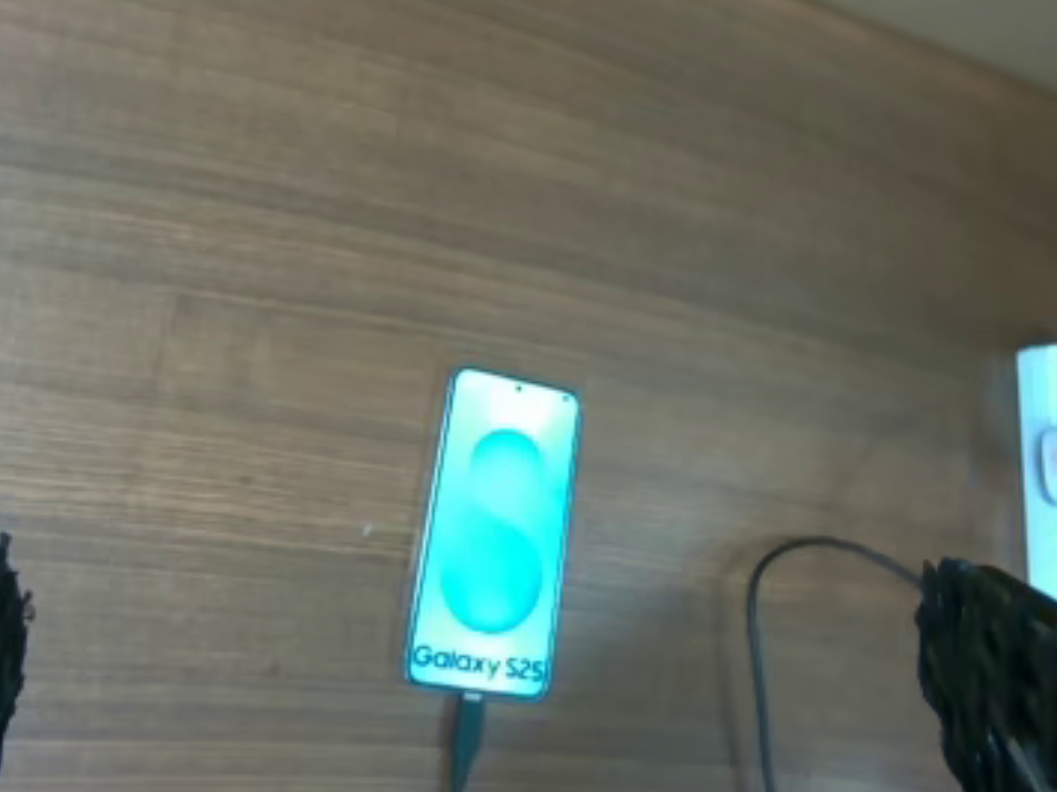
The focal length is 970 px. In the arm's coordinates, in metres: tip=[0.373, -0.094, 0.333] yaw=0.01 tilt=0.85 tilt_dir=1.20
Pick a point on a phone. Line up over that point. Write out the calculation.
Phone: at (486, 588)
Spot straight below the gripper: (167, 580)
Offset right in the picture ≈ 0.143 m
Offset up in the picture ≈ -0.002 m
Picture right, in the arm's axes = (cos(yaw), sin(yaw)) = (cos(0.01), sin(0.01)) = (1.000, 0.010)
Picture up, in the arm's axes = (-sin(yaw), cos(yaw)) = (-0.010, 1.000)
Move = offset right · picture right + offset up · picture up = 0.143 · (1.000, 0.010) + (-0.002) · (-0.010, 1.000) = (0.143, -0.001) m
New position = tip + move = (0.373, -0.094) + (0.143, -0.001) = (0.516, -0.095) m
Length of the move = √(0.143² + (-0.001)²) = 0.143 m
Lined up to begin with (within 0.02 m)? 0.143 ≥ 0.02, so no
